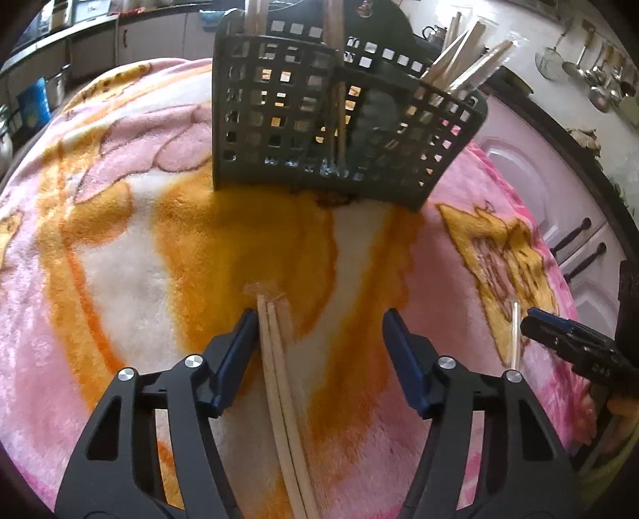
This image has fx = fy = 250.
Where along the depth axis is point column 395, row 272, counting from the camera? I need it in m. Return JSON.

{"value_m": 0.159}

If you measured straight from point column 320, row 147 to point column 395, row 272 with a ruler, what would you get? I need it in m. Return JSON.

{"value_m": 0.096}

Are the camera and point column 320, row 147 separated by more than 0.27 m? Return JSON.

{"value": false}

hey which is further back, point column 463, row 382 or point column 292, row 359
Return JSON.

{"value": "point column 292, row 359"}

